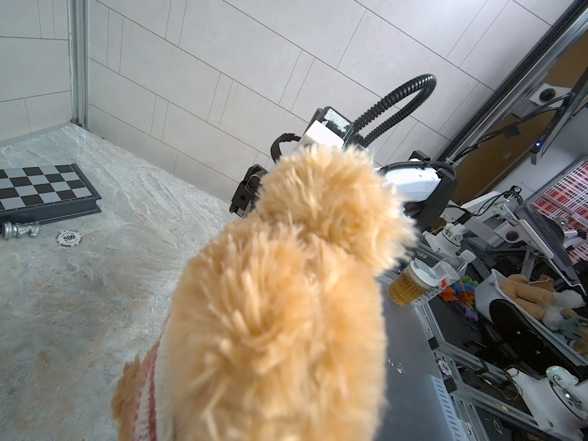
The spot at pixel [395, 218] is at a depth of 7 centimeters.
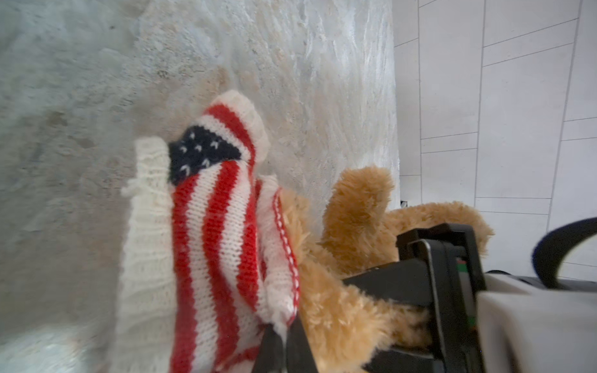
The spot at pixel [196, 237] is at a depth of 9 centimeters.
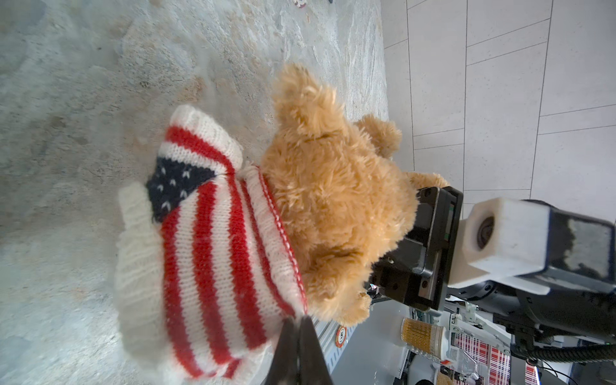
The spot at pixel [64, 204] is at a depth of 14 centimeters.
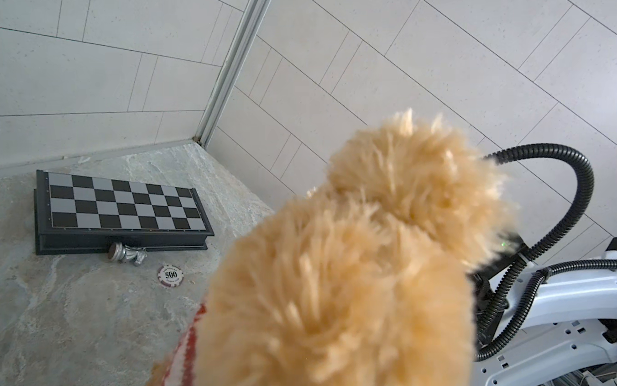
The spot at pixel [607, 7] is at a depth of 57 centimeters.
